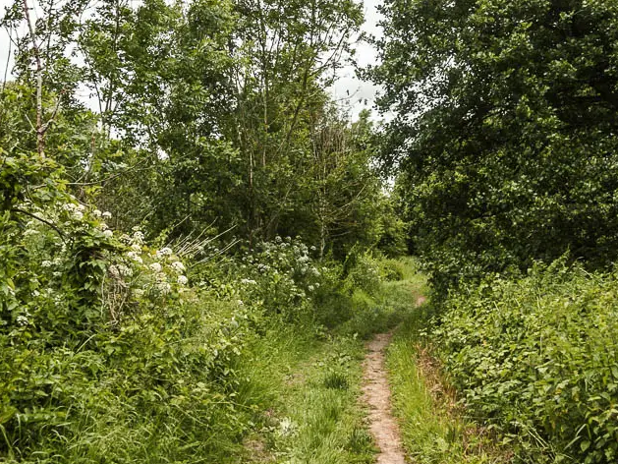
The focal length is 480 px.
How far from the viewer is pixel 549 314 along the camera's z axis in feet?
19.7

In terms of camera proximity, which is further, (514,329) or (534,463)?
(514,329)

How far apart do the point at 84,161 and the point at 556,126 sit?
1031 cm

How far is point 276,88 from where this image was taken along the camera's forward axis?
15732mm

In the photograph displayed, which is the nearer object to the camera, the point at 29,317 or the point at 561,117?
the point at 29,317

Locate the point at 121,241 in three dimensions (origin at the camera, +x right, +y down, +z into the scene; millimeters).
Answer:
(-2492, 113, 6991)

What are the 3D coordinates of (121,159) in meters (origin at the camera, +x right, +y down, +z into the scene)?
(-4.45, -1.78, 12.41)

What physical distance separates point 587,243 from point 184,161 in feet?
34.5

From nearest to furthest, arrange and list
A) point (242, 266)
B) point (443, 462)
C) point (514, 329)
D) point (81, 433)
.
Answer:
point (81, 433) < point (443, 462) < point (514, 329) < point (242, 266)

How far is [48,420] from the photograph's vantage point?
4.23 metres

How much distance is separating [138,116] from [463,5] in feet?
29.3

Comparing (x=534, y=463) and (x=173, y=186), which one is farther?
(x=173, y=186)

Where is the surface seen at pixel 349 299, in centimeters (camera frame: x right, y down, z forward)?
(154, 242, 1742)

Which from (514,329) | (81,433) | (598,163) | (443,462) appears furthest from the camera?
(598,163)

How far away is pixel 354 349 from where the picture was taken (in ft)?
37.9

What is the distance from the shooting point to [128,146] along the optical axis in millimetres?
13084

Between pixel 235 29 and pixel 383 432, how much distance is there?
41.4 feet

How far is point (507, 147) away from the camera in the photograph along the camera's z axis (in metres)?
11.0

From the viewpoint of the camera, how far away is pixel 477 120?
12.3 metres

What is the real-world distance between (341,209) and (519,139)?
796cm

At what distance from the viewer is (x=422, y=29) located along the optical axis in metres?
12.6

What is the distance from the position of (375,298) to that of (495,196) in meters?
10.0

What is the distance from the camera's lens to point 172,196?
14081 mm
